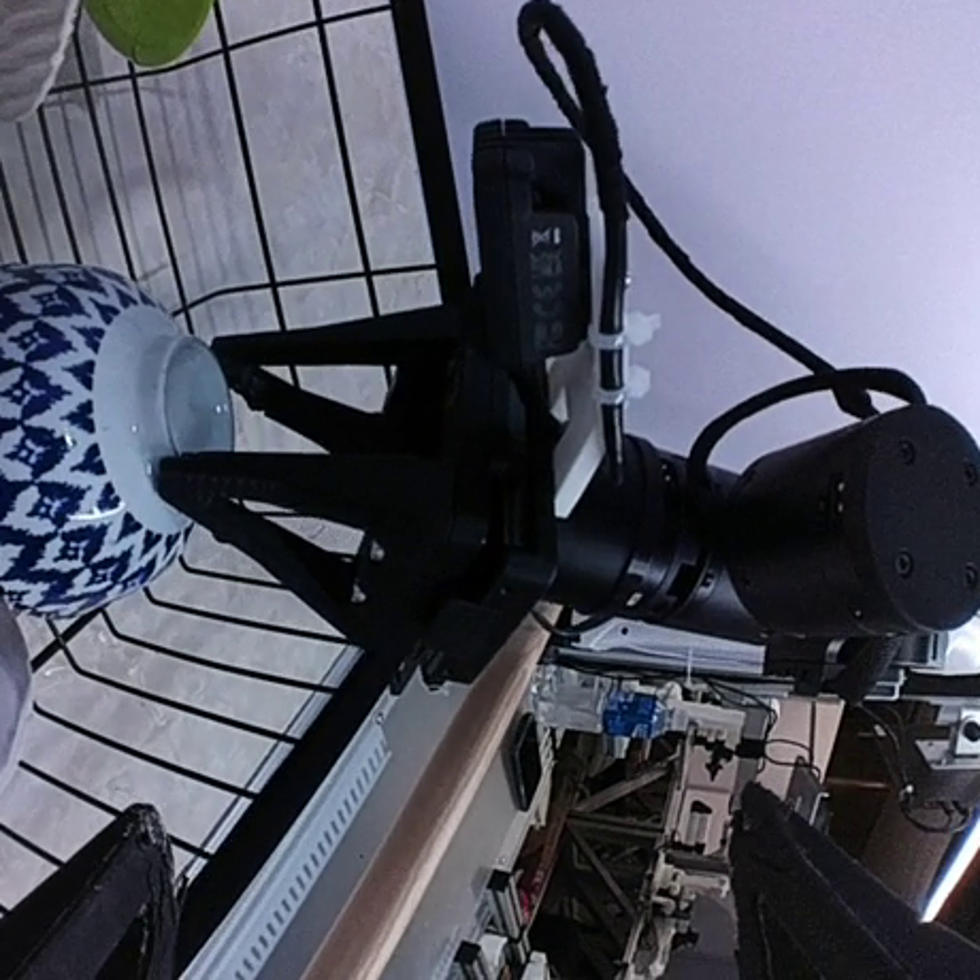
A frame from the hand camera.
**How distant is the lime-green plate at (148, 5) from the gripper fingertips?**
around 28.4 cm

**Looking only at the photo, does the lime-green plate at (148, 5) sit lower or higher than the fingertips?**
higher

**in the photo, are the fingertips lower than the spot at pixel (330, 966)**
no

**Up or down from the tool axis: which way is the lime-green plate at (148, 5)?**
up

